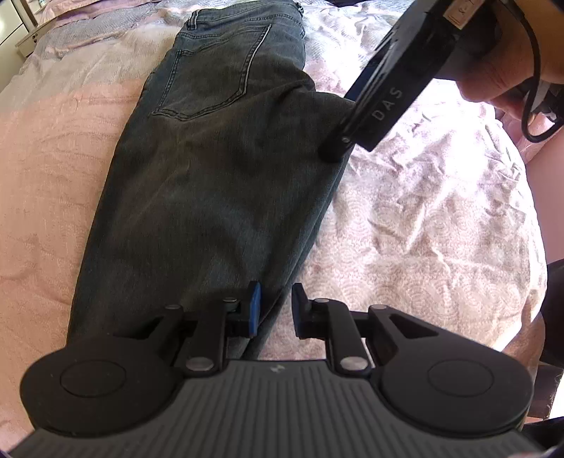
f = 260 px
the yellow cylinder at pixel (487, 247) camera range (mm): not in view
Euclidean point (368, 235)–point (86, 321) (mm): 253
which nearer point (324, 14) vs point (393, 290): point (393, 290)
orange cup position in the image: not in the image
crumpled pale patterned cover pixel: (440, 210)
